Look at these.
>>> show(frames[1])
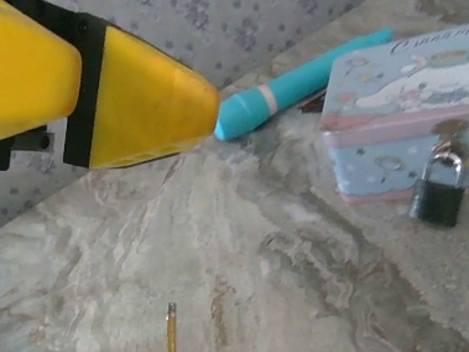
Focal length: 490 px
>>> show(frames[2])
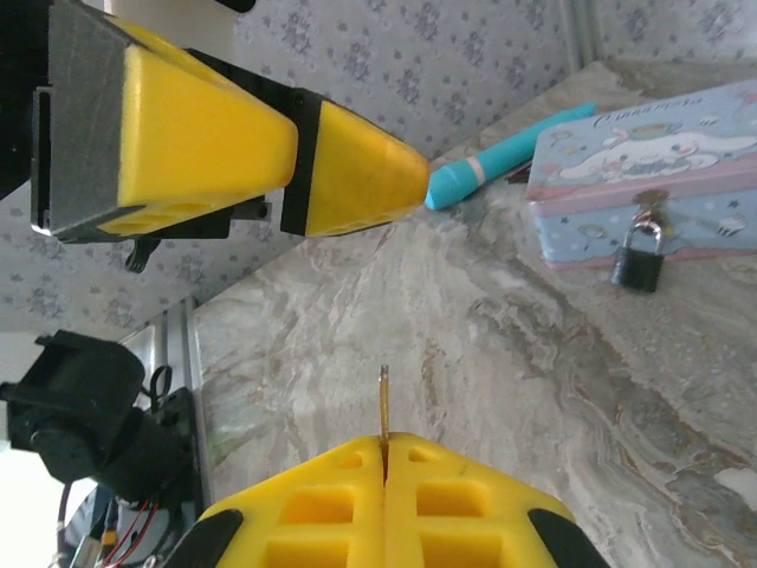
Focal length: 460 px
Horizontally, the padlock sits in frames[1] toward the right.
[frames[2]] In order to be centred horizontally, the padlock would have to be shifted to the left.
